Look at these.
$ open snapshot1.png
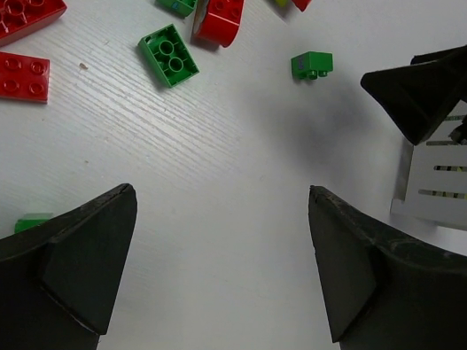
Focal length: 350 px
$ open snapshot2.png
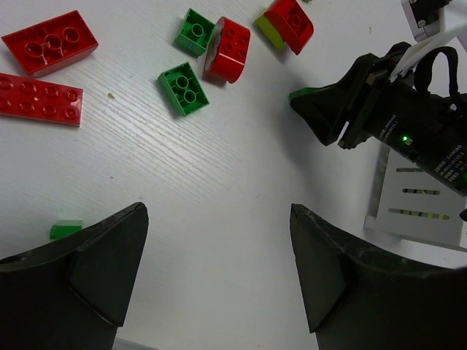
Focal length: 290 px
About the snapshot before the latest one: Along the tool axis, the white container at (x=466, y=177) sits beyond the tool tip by 14.4 cm.
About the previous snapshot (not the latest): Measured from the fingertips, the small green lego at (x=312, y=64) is 25.2 cm away.
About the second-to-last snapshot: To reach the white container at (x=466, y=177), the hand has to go right.
